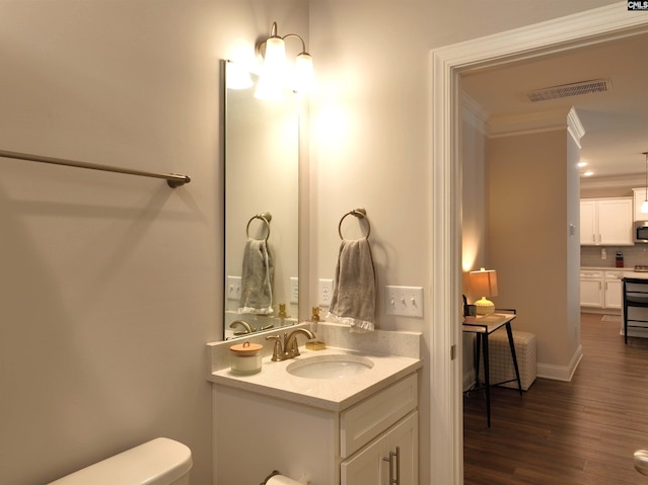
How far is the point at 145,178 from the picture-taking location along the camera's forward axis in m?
1.48

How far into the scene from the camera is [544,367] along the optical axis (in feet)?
14.9

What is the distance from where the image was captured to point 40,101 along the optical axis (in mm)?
1209

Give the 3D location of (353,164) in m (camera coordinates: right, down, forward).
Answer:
(0.13, -0.35, 2.03)

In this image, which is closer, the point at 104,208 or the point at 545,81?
the point at 104,208

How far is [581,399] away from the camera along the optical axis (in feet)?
12.8

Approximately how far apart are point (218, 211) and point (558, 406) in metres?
3.41

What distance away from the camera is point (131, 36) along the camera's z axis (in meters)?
1.44

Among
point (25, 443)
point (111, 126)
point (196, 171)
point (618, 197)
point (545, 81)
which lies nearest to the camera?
point (25, 443)

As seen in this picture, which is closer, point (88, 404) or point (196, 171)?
point (88, 404)

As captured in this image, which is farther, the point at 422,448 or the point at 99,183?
the point at 422,448

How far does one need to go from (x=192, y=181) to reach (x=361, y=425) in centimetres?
104

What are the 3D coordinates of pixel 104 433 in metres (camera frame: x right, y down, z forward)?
(-0.66, 0.58, 1.36)

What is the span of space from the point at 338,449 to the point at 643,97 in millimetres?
4181

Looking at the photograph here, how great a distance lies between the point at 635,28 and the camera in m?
1.46

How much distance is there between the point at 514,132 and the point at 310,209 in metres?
3.38

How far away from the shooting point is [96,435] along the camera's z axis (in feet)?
4.38

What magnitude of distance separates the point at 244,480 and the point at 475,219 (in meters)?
3.45

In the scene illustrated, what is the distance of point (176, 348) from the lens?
1575mm

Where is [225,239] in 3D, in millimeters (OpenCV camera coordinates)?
(-386, -12, 1767)

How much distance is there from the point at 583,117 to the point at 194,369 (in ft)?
15.4

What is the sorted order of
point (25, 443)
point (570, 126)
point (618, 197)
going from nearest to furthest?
1. point (25, 443)
2. point (570, 126)
3. point (618, 197)

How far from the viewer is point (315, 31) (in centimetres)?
216
